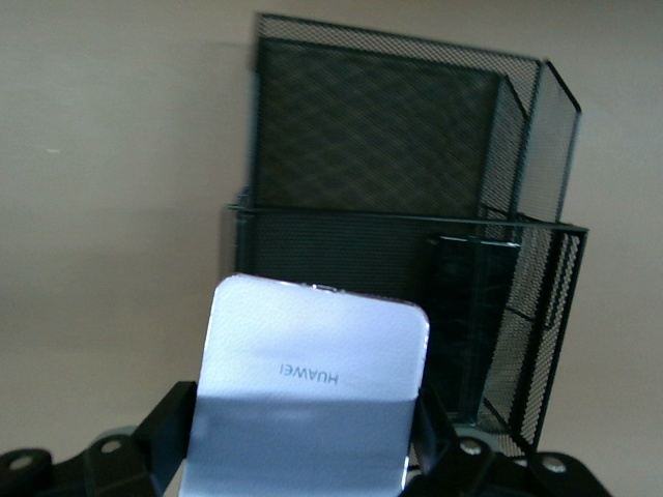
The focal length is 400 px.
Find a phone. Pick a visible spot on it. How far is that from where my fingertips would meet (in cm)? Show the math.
Where the fingertips would meet: at (307, 396), depth ≈ 16.4 cm
Phone: at (312, 372), depth ≈ 13.5 cm
Forward = object depth − fingertip depth = 13.5 − 16.4 = -2.9 cm
Right of the fingertips ≈ 0.3 cm
Down from the fingertips ≈ -1.9 cm
Straight-line distance = √(forward² + right² + down²) = √((-2.9)² + 0.3² + (-1.9)²) = 3.5 cm
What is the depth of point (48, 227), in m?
0.361
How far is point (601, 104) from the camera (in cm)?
43.3
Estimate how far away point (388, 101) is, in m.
0.389
